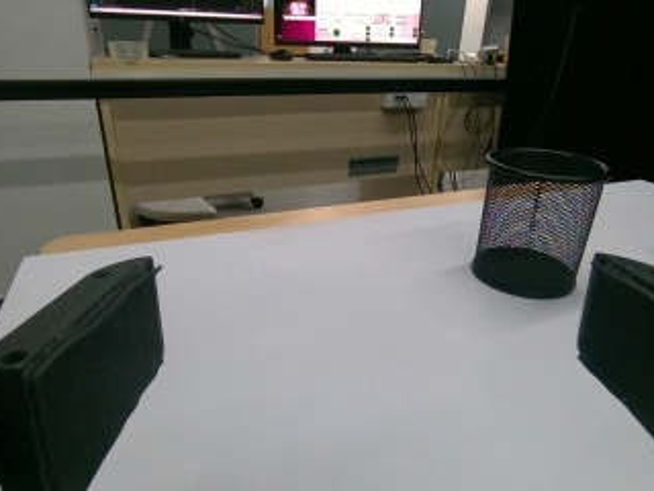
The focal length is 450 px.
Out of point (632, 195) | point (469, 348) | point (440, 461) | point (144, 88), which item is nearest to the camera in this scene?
point (440, 461)

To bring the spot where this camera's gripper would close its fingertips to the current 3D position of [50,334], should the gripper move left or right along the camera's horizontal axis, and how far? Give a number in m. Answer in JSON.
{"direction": "left", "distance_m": 0.048}

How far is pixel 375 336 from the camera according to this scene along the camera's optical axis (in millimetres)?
293

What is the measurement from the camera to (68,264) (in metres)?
0.370

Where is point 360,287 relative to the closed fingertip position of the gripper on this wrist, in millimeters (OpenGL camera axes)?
(18, -26, -240)

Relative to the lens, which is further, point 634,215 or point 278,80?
point 278,80

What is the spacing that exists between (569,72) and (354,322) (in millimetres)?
1456

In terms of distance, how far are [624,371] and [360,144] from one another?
5.185 ft

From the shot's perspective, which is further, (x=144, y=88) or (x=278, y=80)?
(x=278, y=80)

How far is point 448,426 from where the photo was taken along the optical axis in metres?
0.225

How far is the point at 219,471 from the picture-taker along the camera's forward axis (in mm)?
196

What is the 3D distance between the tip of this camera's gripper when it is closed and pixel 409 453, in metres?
0.135

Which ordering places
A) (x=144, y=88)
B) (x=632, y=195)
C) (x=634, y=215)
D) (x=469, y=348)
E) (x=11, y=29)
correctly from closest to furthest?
1. (x=469, y=348)
2. (x=634, y=215)
3. (x=632, y=195)
4. (x=144, y=88)
5. (x=11, y=29)

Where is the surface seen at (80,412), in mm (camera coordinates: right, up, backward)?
(-36, -25, -64)

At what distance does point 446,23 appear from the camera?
15.524ft

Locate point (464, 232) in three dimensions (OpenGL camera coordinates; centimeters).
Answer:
(14.4, 1.4, -46.5)

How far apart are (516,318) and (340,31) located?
1.657 meters

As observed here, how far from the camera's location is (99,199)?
1.306m

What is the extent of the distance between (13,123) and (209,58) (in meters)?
0.625

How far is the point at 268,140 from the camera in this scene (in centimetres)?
147.9

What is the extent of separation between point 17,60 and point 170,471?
1304mm

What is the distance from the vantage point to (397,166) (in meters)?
1.710

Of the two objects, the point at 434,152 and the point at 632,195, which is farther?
the point at 434,152

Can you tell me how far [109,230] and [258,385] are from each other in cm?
128.0

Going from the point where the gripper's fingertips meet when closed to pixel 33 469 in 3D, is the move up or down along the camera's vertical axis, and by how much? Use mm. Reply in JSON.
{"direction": "down", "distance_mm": 21}

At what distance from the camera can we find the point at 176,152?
138.3 centimetres

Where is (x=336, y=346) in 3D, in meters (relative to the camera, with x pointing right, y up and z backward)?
(0.006, -0.064, -0.282)
